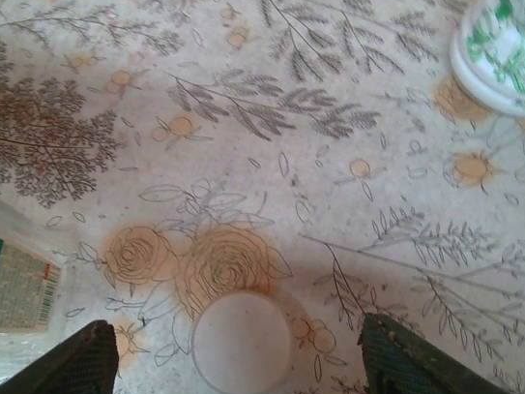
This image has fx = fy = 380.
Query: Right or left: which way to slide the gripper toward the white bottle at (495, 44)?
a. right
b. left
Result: a
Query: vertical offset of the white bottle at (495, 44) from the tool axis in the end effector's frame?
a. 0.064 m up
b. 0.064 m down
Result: a
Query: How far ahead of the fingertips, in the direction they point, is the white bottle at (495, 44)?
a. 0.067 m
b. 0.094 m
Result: b
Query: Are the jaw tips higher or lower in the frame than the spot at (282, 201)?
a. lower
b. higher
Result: a
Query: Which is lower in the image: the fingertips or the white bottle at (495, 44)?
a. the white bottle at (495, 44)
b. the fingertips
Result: b
